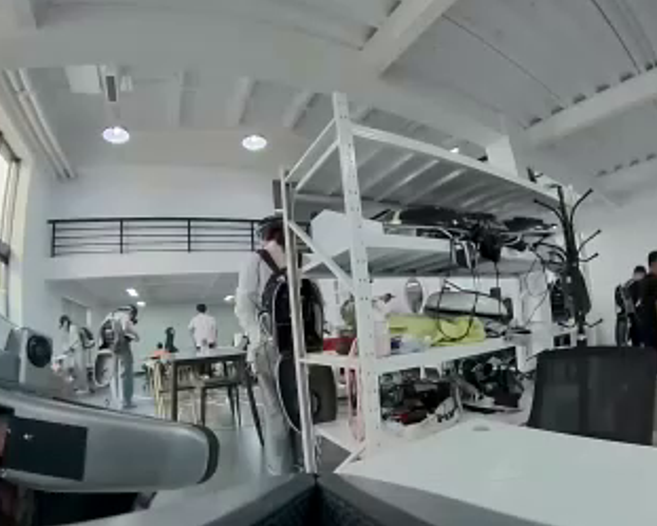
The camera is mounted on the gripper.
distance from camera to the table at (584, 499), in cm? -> 43.2 cm.
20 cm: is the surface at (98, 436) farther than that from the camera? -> Nope.
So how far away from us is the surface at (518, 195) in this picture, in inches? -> 72.8 in.
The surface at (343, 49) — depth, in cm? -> 194.6 cm.
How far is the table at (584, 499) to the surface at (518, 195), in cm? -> 179.7 cm.
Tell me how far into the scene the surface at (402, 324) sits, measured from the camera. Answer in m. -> 1.326 m.
